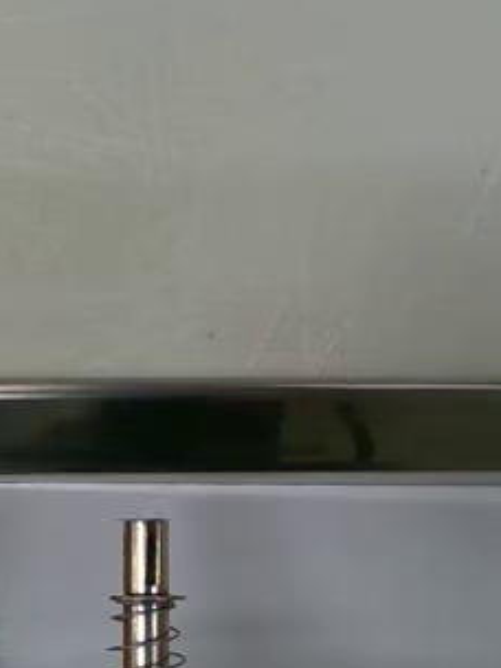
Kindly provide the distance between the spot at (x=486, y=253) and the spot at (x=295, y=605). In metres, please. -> 0.065 m
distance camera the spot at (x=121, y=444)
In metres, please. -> 0.108 m
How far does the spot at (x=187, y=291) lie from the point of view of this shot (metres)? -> 0.137 m
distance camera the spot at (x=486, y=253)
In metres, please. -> 0.143 m
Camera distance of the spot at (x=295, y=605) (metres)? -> 0.143 m
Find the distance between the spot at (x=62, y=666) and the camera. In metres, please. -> 0.138 m
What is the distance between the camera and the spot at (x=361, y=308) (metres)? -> 0.141 m
